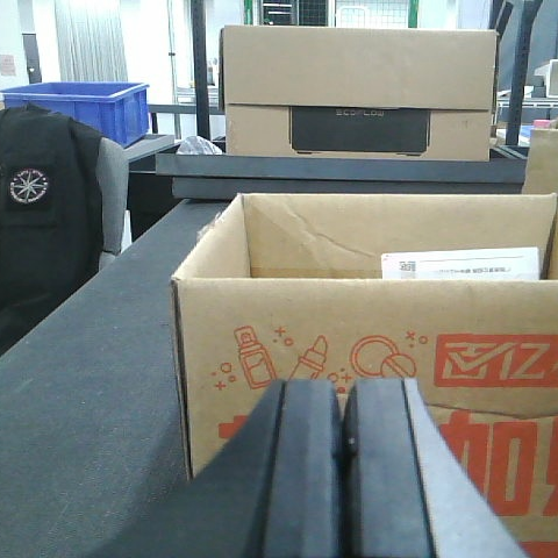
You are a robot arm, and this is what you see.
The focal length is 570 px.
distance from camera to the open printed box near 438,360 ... 23 cm
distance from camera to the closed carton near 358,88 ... 98 cm
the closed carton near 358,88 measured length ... 46 cm
